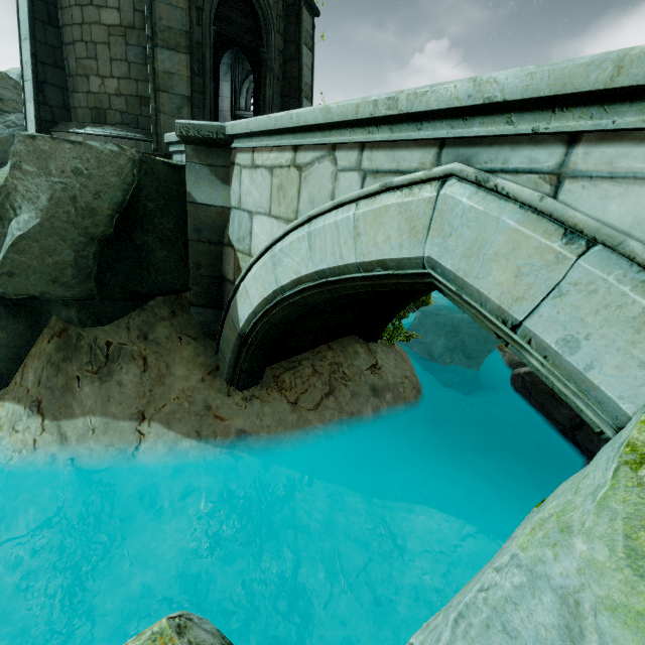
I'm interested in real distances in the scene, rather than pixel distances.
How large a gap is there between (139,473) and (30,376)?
2519 mm

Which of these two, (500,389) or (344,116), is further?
(500,389)

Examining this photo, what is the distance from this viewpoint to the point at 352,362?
756 cm

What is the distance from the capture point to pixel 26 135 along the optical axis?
4.85 metres

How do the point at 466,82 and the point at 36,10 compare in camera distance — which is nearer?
the point at 466,82

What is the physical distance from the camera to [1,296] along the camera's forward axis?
541 cm

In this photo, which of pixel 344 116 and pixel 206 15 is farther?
pixel 206 15

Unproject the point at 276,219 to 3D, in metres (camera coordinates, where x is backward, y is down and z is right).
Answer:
(-4.25, -1.36, -0.60)

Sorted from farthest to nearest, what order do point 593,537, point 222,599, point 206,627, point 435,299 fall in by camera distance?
1. point 435,299
2. point 222,599
3. point 206,627
4. point 593,537

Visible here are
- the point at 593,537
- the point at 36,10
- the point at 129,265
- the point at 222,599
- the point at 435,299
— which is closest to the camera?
the point at 593,537

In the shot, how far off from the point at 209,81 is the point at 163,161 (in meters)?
3.73

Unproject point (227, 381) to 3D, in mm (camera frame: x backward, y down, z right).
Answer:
(-6301, 1152, -1861)

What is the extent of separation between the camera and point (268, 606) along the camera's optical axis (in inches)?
171

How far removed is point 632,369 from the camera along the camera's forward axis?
5.43 feet

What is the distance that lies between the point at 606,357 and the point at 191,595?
17.6 feet

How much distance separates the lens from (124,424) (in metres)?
5.58

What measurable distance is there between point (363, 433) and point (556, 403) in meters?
4.56

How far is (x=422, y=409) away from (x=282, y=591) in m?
4.64

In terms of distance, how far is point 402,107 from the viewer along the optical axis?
8.06ft

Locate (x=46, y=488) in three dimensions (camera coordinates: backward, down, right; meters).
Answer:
(-4.91, 2.52, -4.20)

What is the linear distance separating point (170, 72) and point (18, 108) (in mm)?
6917

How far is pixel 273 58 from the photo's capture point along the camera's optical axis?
8.39 metres

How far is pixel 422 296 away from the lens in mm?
7156
